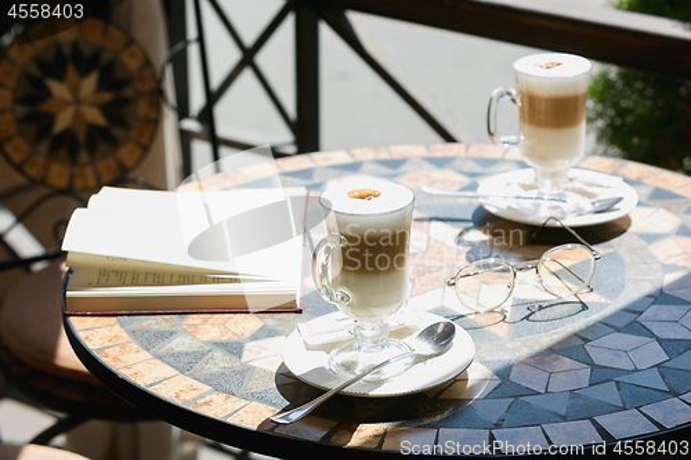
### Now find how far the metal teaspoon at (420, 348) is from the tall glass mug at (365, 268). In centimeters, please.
roughly 8.1 cm

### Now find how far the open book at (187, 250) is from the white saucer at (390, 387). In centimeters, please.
roughly 25.1 cm

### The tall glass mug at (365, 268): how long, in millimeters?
Probably 146 mm.

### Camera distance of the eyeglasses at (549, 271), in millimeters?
945 mm, roughly.

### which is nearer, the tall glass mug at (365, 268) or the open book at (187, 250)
The tall glass mug, it seems.

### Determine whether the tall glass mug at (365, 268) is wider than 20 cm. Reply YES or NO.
NO

